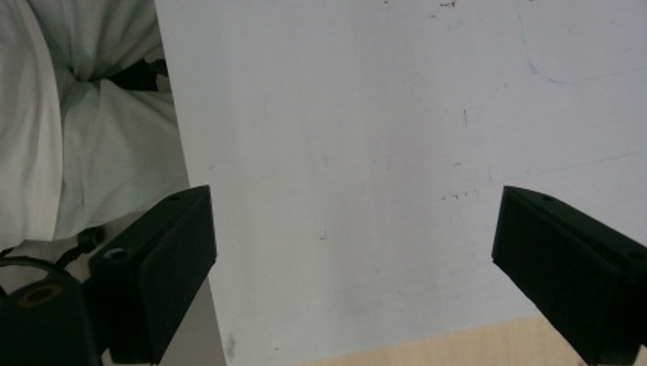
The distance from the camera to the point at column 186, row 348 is 89.9 cm.
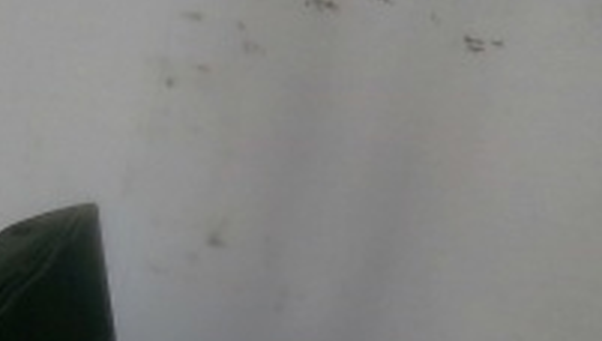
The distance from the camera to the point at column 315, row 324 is 29.3 cm.
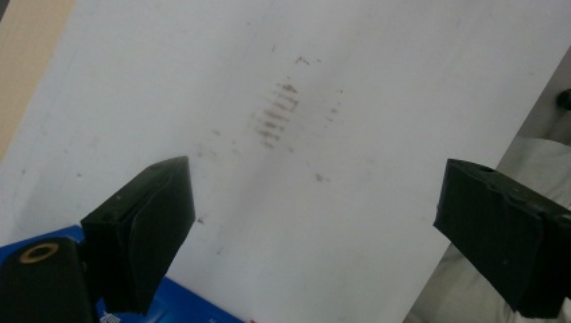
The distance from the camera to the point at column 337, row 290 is 33.1 cm.
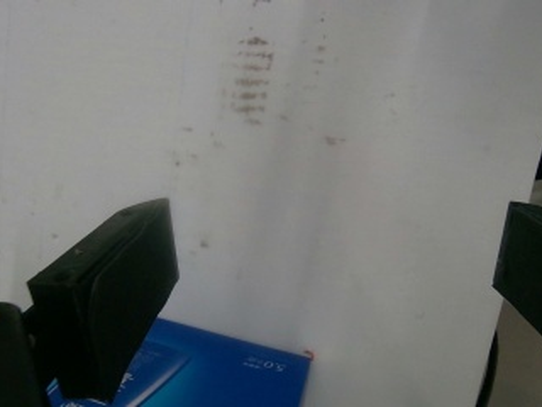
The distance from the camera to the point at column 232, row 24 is 31.3 cm.
